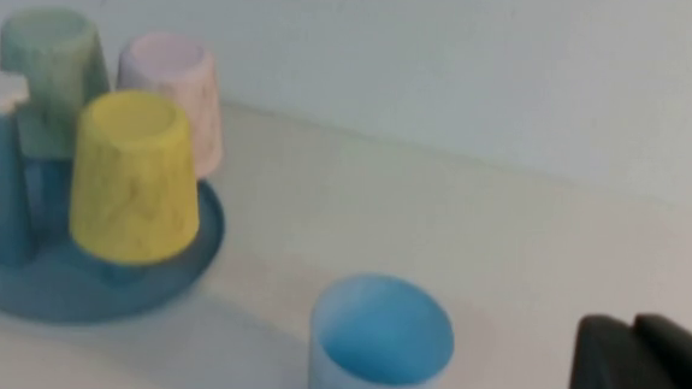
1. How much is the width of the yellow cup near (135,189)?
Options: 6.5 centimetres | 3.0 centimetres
6.5 centimetres
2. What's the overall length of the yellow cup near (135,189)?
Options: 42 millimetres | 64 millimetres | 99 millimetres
99 millimetres
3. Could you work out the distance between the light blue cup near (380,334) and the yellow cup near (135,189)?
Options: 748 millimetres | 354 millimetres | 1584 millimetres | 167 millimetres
167 millimetres
